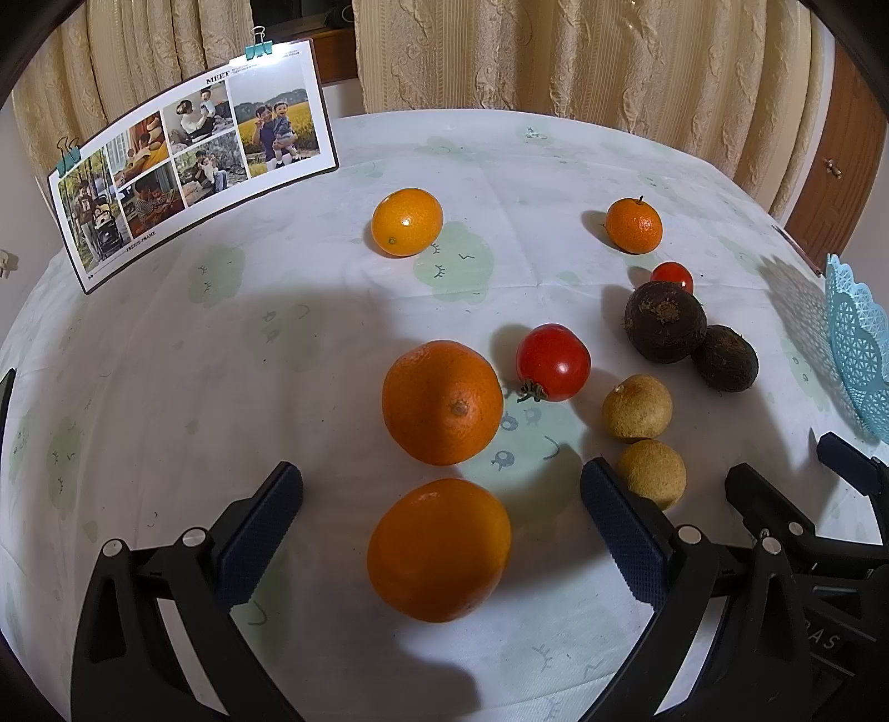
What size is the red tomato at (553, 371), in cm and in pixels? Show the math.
Physical size ≈ 2.9 cm
Edges: (553, 324), (553, 401)
Size in pixels = 401 − 324 = 77 px
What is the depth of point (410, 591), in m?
0.066
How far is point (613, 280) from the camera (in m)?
0.171
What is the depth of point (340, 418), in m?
0.125
